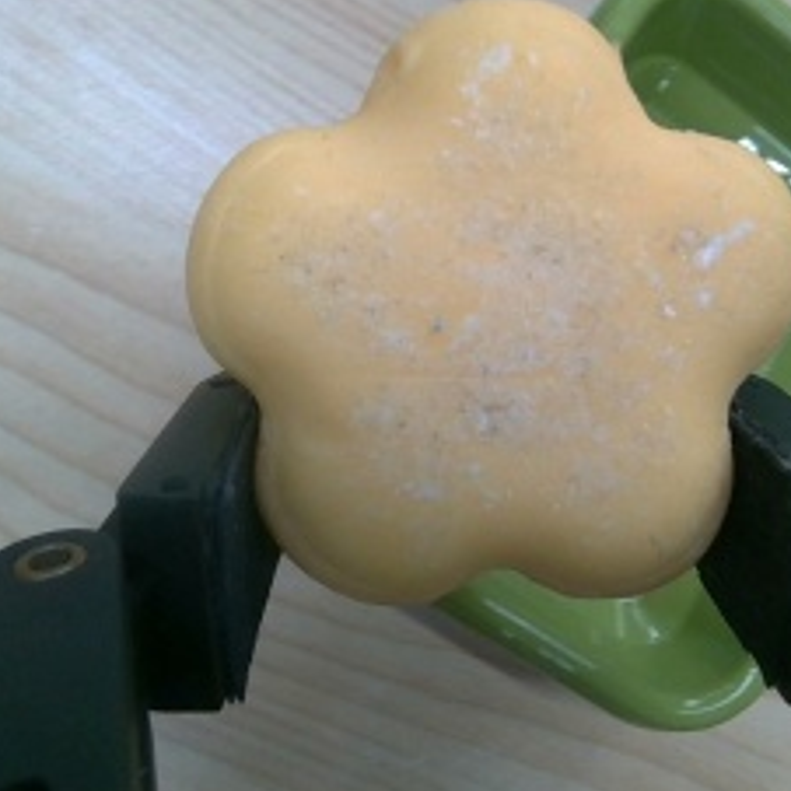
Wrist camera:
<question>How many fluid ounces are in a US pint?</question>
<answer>16 US fluid ounces</answer>
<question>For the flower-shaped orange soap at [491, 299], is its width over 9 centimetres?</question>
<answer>No</answer>
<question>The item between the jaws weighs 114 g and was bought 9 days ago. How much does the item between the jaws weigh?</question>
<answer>It weighs 114 g.</answer>
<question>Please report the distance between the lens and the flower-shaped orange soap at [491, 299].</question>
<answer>I'd say 7.3 centimetres.</answer>
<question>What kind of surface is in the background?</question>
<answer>It is a pale surface with a wood-grain pattern.</answer>
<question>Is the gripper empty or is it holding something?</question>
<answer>It is holding something between its two jaws.</answer>
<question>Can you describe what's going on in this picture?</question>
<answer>A black gripper is holding a yellow-orange, flower-shaped object that looks like a bar of soap, with pale marks on its face. Behind it, a shiny green dish or tray sits on a light surface with a wood-grain pattern.</answer>
